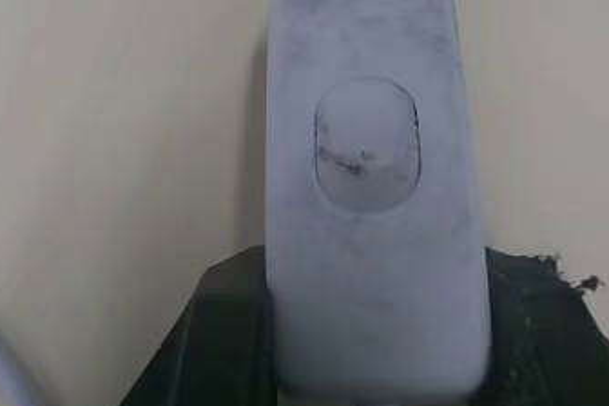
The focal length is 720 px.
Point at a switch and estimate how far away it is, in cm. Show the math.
Pixel: (372, 207)
Edge pixels: (316, 145), (419, 145)
Apparent size = 419 - 316 = 103 px
Physical size ≈ 1.2 cm
Distance from the camera = focal length × physical size / apparent size = 720 × 1.2 / 103 = 8.4 cm
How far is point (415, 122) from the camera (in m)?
0.081
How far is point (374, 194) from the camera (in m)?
0.079
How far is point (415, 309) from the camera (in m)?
0.074
